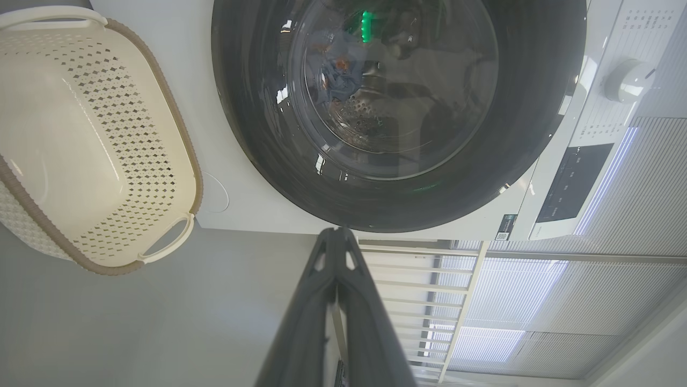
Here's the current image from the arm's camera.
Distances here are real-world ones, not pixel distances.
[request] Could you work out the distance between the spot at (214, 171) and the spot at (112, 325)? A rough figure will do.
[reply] 31 cm.
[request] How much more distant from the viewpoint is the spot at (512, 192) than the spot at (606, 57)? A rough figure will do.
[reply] 12 cm.
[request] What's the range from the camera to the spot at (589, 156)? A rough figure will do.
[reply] 39 cm.
